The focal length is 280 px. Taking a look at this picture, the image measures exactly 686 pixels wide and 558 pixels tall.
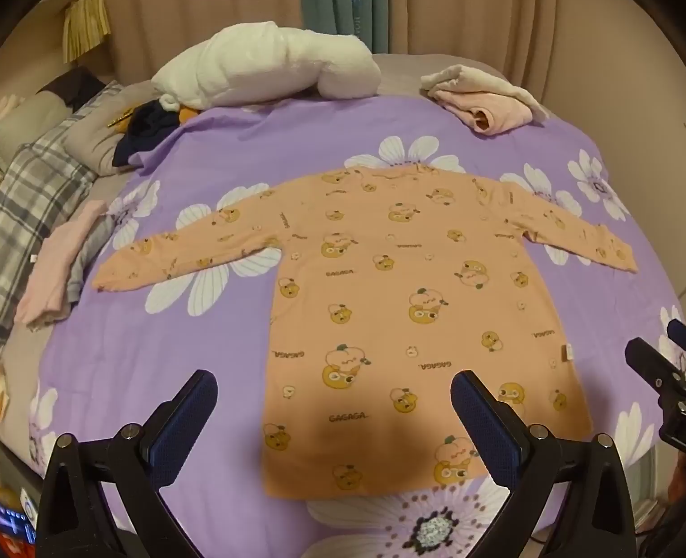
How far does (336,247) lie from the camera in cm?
35.6

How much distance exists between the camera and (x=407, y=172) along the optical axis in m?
0.461

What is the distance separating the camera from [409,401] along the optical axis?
23.9 centimetres

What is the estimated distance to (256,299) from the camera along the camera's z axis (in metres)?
0.319

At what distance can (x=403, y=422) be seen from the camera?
0.228 meters

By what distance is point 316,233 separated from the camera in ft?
1.220

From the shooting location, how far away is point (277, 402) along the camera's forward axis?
24.2 cm

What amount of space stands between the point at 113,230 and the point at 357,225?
0.497 m

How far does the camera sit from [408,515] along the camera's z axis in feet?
0.570

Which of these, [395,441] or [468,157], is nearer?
[395,441]

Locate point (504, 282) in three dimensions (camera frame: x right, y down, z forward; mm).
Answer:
(209, 2, 314)

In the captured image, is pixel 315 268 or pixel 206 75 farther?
pixel 206 75

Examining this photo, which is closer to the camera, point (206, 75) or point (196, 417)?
point (196, 417)

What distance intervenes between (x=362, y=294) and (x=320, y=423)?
5.83 inches

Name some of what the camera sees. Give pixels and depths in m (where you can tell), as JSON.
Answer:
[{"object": "purple flowered bedsheet", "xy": [166, 366], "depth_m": 0.265}, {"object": "plaid blanket", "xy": [26, 208]}]

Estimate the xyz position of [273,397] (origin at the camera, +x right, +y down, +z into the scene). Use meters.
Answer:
(-0.067, 0.114, 0.245)

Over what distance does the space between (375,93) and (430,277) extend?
489 millimetres

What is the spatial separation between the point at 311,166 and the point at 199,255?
26.3 cm
